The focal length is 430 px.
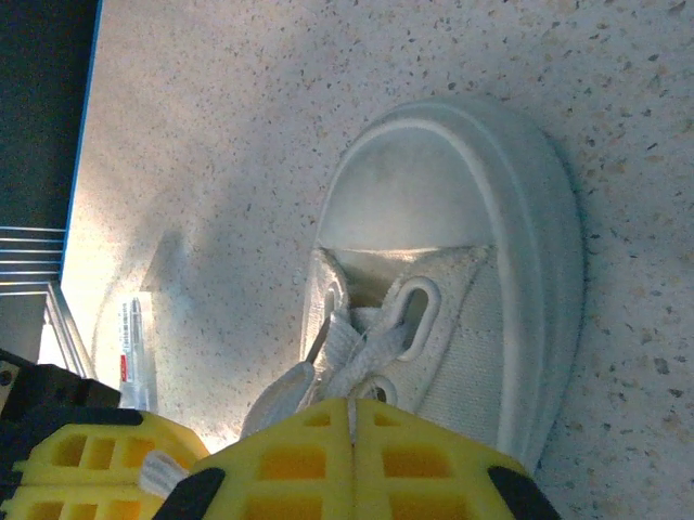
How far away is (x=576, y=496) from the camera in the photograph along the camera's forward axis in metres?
0.136

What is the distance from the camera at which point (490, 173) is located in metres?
0.113

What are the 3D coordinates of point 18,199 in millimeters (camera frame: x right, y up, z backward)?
(-463, 91, -589)

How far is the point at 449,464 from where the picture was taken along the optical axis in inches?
2.60

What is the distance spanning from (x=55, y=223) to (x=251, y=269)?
0.533 m

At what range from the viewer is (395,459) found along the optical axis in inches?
2.81

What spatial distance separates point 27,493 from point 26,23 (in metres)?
0.592

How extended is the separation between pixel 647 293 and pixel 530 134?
5.8 centimetres

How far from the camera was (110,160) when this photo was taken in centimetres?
46.3

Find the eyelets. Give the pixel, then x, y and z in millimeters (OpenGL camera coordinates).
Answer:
[418,303], at (19, -11, -118)

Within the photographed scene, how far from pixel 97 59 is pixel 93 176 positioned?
138 mm

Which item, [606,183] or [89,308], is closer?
[606,183]

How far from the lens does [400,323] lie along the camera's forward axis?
0.396 feet

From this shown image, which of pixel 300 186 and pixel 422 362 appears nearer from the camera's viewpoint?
pixel 422 362

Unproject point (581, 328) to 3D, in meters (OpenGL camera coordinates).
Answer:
(0.075, -0.021, -0.136)

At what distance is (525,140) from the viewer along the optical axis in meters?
0.124

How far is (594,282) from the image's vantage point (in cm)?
13.3
